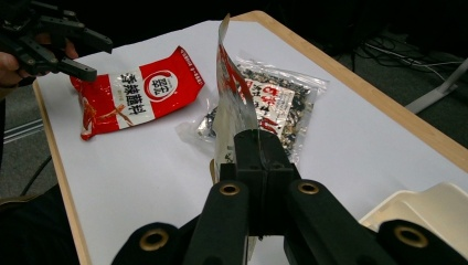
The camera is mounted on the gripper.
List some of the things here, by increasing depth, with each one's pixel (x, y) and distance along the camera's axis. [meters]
- white plastic container: [442, 209], 0.263 m
- red snack bag: [110, 103], 0.411 m

